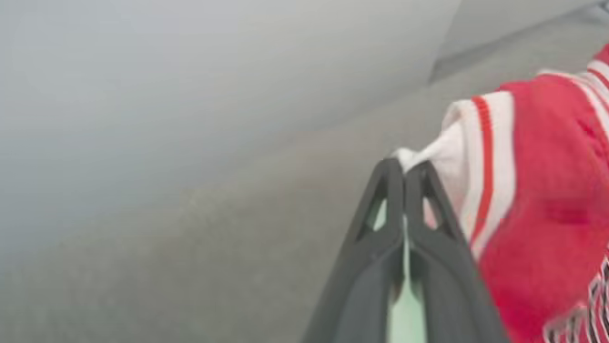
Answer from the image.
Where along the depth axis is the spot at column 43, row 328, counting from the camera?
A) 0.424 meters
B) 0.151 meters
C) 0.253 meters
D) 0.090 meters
C
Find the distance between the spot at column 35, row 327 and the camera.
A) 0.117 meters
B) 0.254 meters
B
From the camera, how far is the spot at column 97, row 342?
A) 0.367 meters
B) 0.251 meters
B
